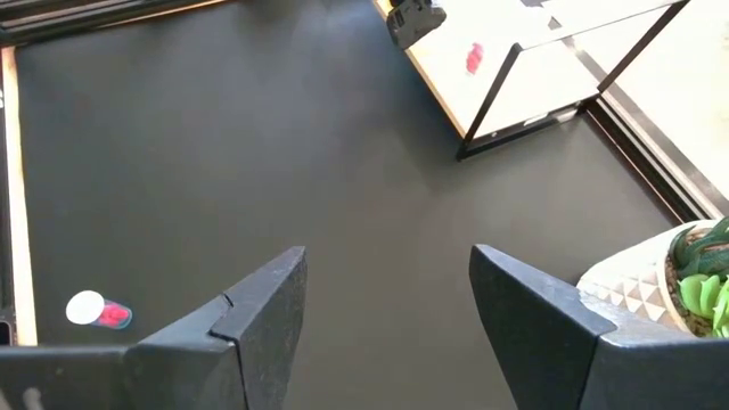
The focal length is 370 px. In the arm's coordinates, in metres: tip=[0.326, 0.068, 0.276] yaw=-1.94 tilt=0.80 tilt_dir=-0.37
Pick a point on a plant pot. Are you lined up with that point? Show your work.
Plant pot: at (627, 279)
Going straight down, the gripper lands at: (375, 348)
Error right in the image ≈ 0.216 m
Error up in the image ≈ 0.048 m
Image right, in the arm's axes = (cos(yaw), sin(yaw)) = (cos(-1.94), sin(-1.94)) = (-0.361, -0.933)
Image up, in the arm's axes = (-sin(yaw), cos(yaw)) = (0.933, -0.361)
Move = error right × image right + error up × image up = 0.216 × (-0.361, -0.933) + 0.048 × (0.933, -0.361) = (-0.033, -0.219) m
Goal = tip + move = (0.326, 0.068) + (-0.033, -0.219) = (0.293, -0.151) m
Distance to move = √((-0.033)² + (-0.219)²) = 0.221 m
Lined up (within 0.02 m)? 0.221 ≥ 0.02, so no
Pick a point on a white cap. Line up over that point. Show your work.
White cap: at (84, 308)
Going straight down, the gripper lands at: (375, 348)
Error right in the image ≈ -0.250 m
Error up in the image ≈ 0.025 m
Image right, in the arm's axes = (cos(yaw), sin(yaw)) = (cos(-1.94), sin(-1.94)) = (-0.361, -0.933)
Image up, in the arm's axes = (-sin(yaw), cos(yaw)) = (0.933, -0.361)
Move = error right × image right + error up × image up = -0.250 × (-0.361, -0.933) + 0.025 × (0.933, -0.361) = (0.114, 0.224) m
Goal = tip + move = (0.326, 0.068) + (0.114, 0.224) = (0.440, 0.292) m
Distance to move = √(0.114² + 0.224²) = 0.251 m
Lined up to begin with (within 0.02 m)? 0.251 ≥ 0.02, so no
